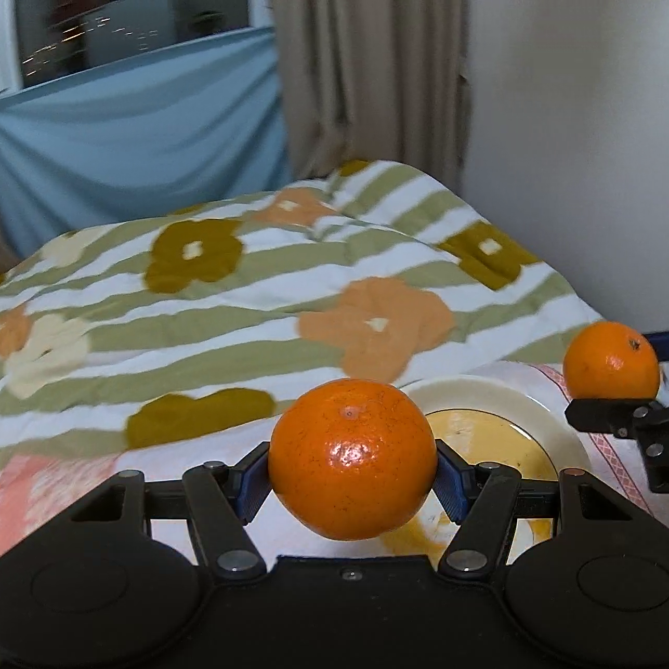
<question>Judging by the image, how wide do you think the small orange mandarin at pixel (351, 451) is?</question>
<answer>0.06 metres</answer>
